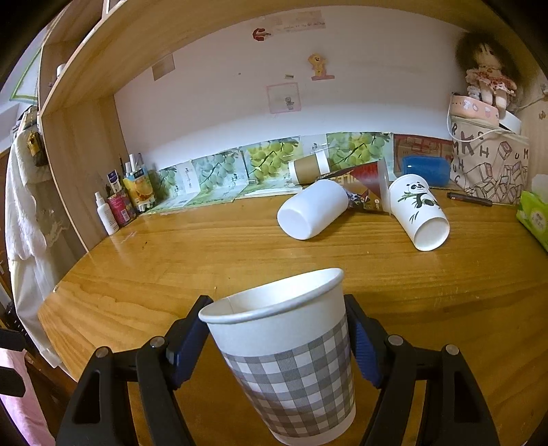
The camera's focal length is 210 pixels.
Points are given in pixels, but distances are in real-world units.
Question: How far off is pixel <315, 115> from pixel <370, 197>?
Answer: Around 10.0 in, point to point.

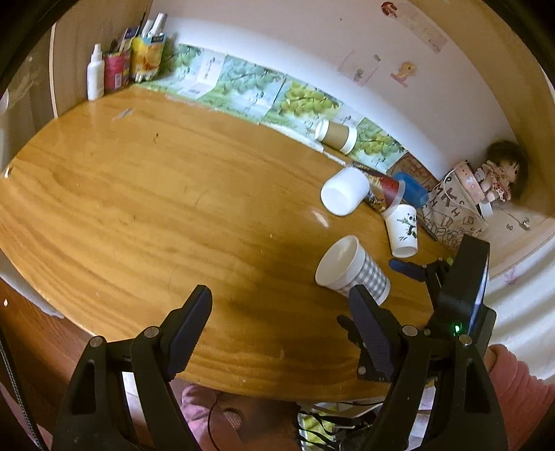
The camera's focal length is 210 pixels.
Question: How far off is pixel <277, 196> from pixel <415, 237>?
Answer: Around 10.2 in, point to point.

